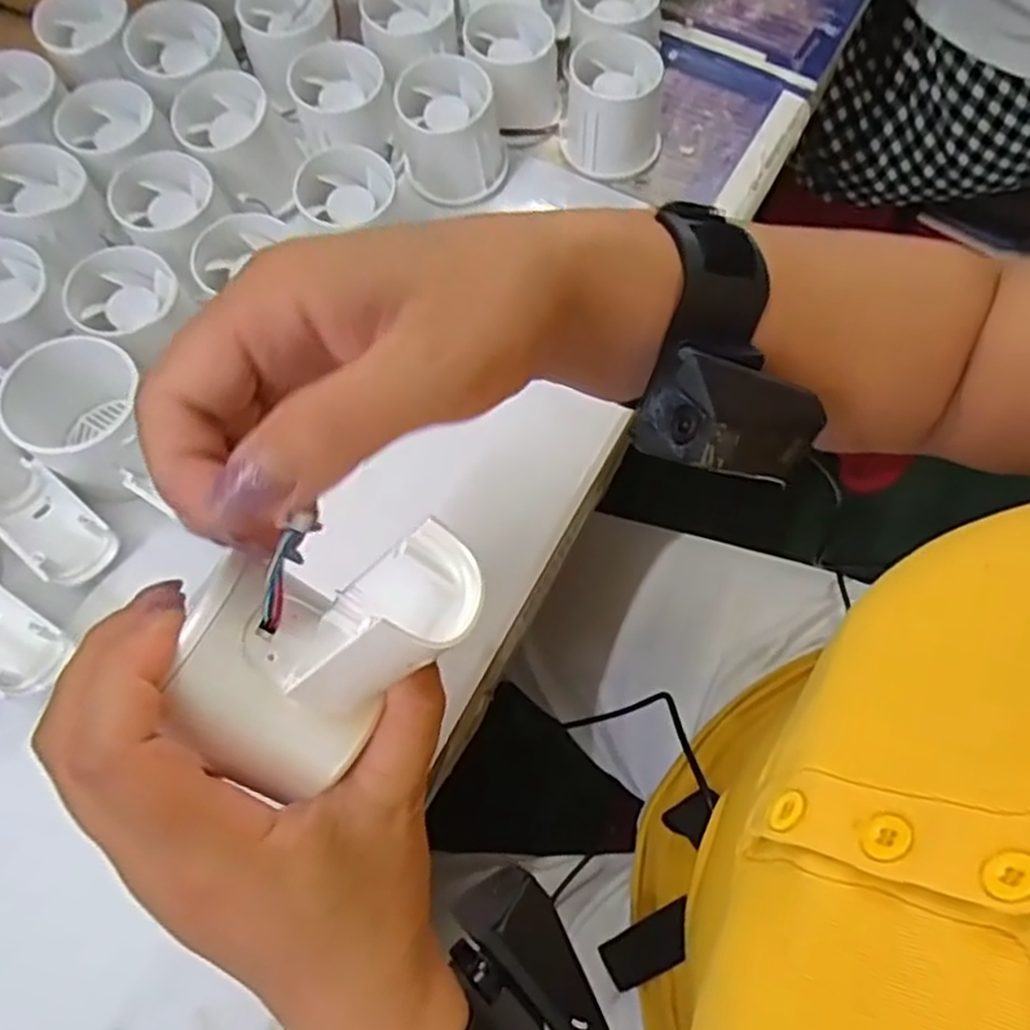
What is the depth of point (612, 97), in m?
0.425
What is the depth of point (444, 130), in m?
0.413
